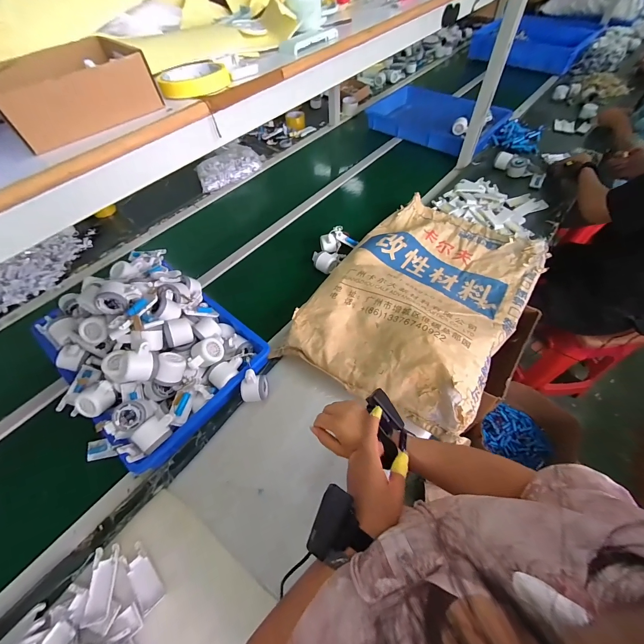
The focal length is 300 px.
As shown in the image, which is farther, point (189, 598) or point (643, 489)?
point (643, 489)

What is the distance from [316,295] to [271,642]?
2.032 ft

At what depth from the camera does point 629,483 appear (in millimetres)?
1216

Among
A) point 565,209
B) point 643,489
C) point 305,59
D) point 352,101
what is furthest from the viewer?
point 352,101

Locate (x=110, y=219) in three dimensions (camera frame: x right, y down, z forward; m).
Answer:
(-0.817, -0.395, 1.155)

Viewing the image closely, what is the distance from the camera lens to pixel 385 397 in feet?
1.66

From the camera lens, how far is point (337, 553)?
0.33 metres

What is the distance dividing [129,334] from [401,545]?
1.986 ft

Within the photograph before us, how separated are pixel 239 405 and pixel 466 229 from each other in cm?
88.1

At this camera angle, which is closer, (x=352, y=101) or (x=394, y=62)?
(x=352, y=101)

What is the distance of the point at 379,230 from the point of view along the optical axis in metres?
0.98

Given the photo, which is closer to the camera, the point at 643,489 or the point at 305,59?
the point at 305,59

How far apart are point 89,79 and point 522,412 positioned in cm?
160.4

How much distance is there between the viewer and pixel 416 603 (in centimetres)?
22.9

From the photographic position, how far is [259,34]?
49.1cm

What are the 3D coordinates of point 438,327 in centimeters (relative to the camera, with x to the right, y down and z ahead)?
(25.7, 1.2, 66.0)

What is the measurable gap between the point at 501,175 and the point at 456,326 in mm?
870

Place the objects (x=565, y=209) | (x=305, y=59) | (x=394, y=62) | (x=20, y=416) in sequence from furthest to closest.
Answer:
1. (x=394, y=62)
2. (x=565, y=209)
3. (x=20, y=416)
4. (x=305, y=59)

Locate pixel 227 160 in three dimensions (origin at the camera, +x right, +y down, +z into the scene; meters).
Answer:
(-0.390, -0.662, 1.226)

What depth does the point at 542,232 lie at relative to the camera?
997 millimetres

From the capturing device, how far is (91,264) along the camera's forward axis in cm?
101.0

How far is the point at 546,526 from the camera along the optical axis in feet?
0.81

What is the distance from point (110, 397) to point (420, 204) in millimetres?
1042
